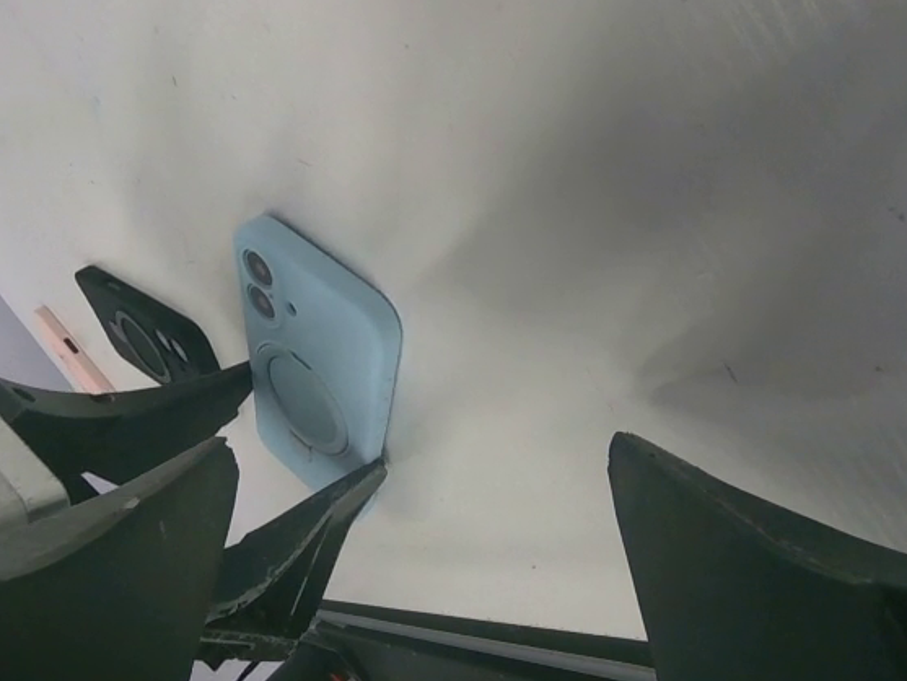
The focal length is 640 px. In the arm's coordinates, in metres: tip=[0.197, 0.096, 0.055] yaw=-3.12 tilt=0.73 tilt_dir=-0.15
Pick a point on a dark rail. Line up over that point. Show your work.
Dark rail: at (476, 647)
Spot straight below the gripper: (534, 347)
Error right in the picture: about -0.013 m
Error up in the picture: about -0.230 m
Picture right, in the arm's axes = (cos(yaw), sin(yaw)) = (cos(-3.12), sin(-3.12)) = (-1.000, -0.022)
Picture up, in the arm's axes = (-sin(yaw), cos(yaw)) = (0.022, -1.000)
Move = error right * picture right + error up * picture up = -0.013 * (-1.000, -0.022) + (-0.230) * (0.022, -1.000) = (0.008, 0.230) m
Target = tip + move = (0.197, 0.096) + (0.008, 0.230) = (0.205, 0.326) m
Length of the move = sqrt(0.008^2 + 0.230^2) = 0.230 m
Lined up before moving (within 0.02 m)? 0.230 >= 0.02, so no
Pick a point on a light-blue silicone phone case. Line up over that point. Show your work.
Light-blue silicone phone case: at (321, 354)
Spot straight below the gripper: (534, 347)
Error right in the picture: about -0.083 m
Error up in the picture: about -0.044 m
Picture right, in the arm's axes = (cos(yaw), sin(yaw)) = (cos(-3.12), sin(-3.12)) = (-1.000, -0.022)
Picture up, in the arm's axes = (-sin(yaw), cos(yaw)) = (0.022, -1.000)
Move = error right * picture right + error up * picture up = -0.083 * (-1.000, -0.022) + (-0.044) * (0.022, -1.000) = (0.082, 0.046) m
Target = tip + move = (0.197, 0.096) + (0.082, 0.046) = (0.279, 0.142) m
Length of the move = sqrt(0.082^2 + 0.046^2) = 0.094 m
Lined up before moving (within 0.02 m)? 0.094 >= 0.02, so no
